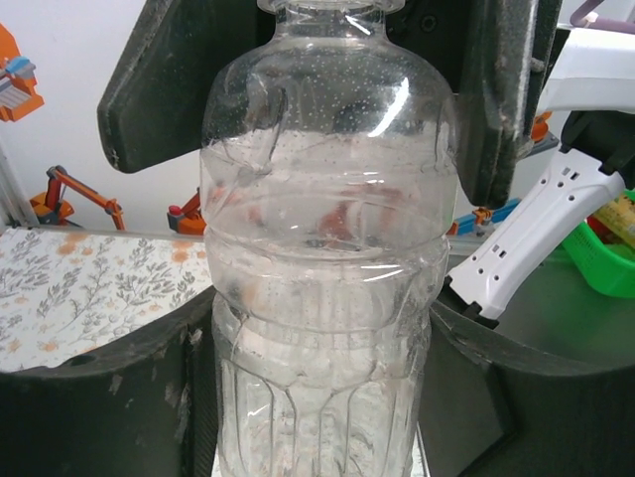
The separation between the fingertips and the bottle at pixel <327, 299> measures 2.5in.
